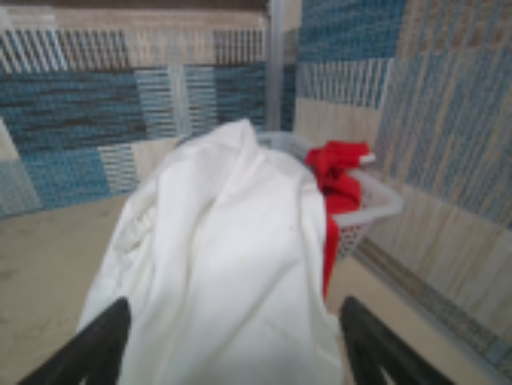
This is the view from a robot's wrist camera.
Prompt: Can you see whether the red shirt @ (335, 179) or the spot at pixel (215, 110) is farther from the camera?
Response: spot at pixel (215, 110)

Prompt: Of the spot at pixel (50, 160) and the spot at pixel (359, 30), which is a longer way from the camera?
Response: spot at pixel (50, 160)

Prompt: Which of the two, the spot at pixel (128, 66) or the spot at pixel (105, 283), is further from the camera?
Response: spot at pixel (128, 66)

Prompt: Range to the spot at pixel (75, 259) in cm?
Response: 30.7

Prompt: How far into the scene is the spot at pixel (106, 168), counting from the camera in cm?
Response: 47.3

